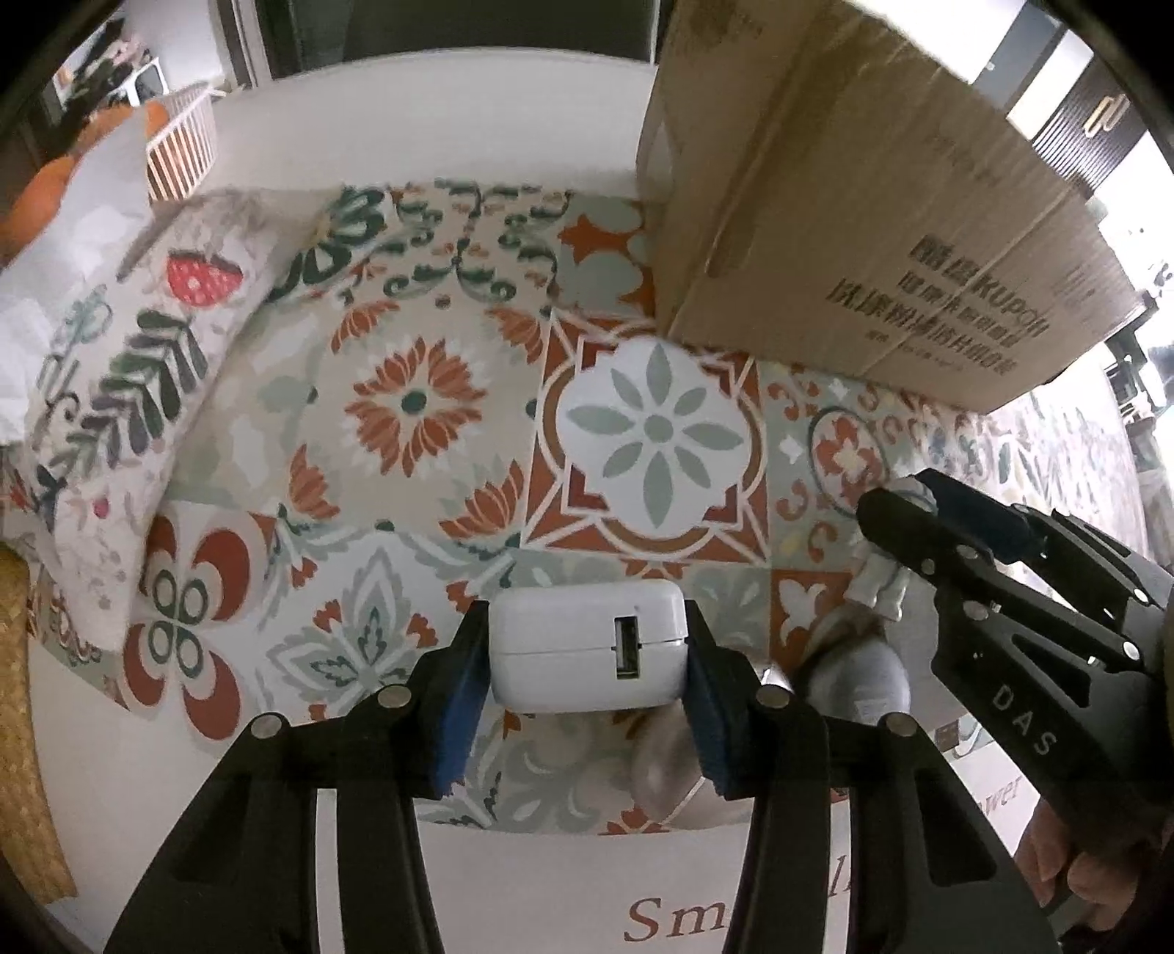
Measure the white charger for me, longest side. Report lengths in centimetres.
roughly 4.0 cm
Find the depth of the white charger. Report lengths in centimetres.
roughly 8.5 cm
